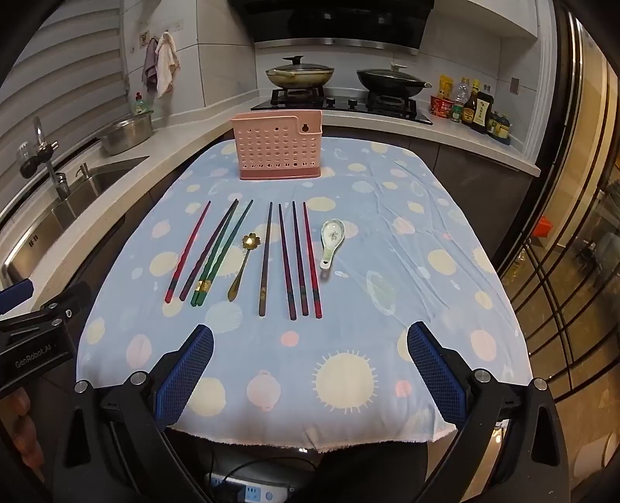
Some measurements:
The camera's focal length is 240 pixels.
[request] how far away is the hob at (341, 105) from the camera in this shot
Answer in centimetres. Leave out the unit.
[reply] 86.7
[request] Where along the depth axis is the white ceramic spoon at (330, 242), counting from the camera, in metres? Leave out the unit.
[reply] 0.364
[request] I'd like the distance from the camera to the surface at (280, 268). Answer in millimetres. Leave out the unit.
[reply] 330
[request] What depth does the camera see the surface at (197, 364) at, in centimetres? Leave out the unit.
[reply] 9.1
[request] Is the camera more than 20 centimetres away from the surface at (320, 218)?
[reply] yes
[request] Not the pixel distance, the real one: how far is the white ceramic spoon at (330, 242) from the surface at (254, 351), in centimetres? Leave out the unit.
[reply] 19.6
